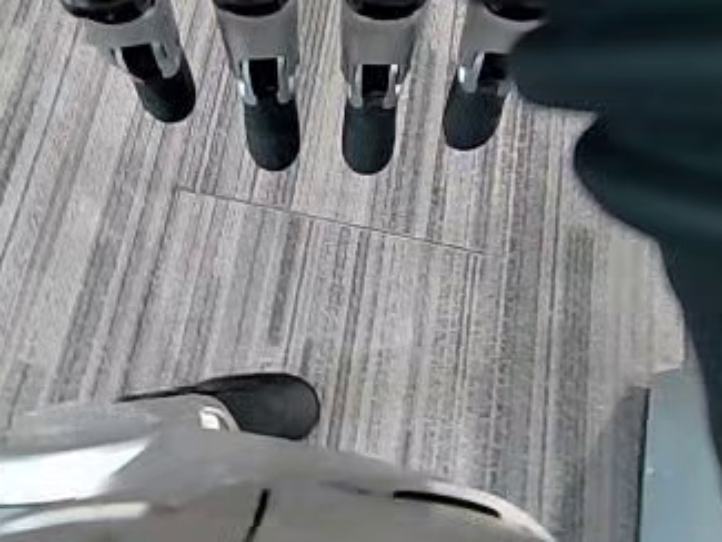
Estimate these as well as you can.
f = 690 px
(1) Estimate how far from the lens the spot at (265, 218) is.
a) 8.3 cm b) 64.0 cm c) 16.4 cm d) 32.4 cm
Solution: b) 64.0 cm
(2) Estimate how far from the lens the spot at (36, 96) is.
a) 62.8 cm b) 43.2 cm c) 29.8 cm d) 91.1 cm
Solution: a) 62.8 cm
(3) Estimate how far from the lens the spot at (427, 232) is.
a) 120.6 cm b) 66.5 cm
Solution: b) 66.5 cm
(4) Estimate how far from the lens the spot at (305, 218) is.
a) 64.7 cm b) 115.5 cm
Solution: a) 64.7 cm
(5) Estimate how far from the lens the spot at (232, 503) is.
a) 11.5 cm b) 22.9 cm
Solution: a) 11.5 cm
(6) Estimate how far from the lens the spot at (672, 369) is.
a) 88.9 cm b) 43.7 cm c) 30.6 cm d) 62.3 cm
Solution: d) 62.3 cm
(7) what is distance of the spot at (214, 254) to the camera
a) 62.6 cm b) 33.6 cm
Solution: a) 62.6 cm
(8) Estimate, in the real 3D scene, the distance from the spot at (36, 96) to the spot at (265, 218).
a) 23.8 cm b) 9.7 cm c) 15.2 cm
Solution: a) 23.8 cm
